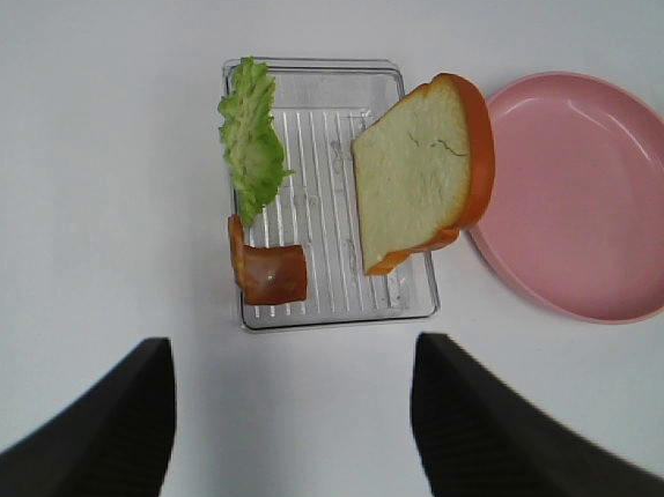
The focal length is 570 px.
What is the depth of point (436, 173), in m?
0.34
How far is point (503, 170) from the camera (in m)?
0.47
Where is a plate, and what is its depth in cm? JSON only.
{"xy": [569, 230], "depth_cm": 46.5}
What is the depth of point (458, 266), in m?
0.44
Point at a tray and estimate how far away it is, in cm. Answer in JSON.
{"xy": [329, 101], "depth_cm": 45.7}
